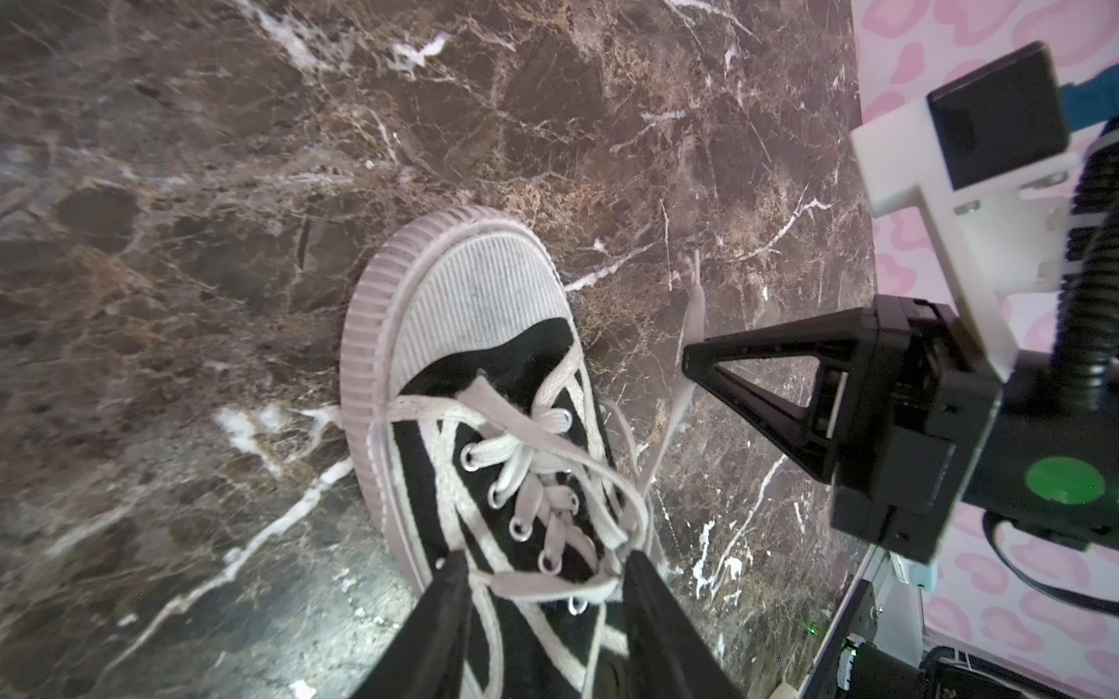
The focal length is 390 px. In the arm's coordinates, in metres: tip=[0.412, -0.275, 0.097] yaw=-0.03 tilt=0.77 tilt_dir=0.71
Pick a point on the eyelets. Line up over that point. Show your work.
Eyelets: pixel (520, 528)
Spot straight below the gripper: (463, 517)
Offset right in the image ≈ 0.021 m
Offset up in the image ≈ -0.008 m
Image right, in the arm's axes = (cos(yaw), sin(yaw)) = (cos(-0.03), sin(-0.03)) = (1.000, -0.030)
Image up, in the arm's axes = (-sin(yaw), cos(yaw)) = (0.030, 1.000)
Move = offset right × image right + offset up × image up = 0.021 × (1.000, -0.030) + (-0.008) × (0.030, 1.000) = (0.021, -0.009) m
New position = tip + move = (0.412, -0.275) + (0.021, -0.009) = (0.433, -0.284) m
Length of the move = √(0.021² + (-0.009)²) = 0.023 m
Lined up to begin with (within 0.02 m)? 0.023 ≥ 0.02, so no
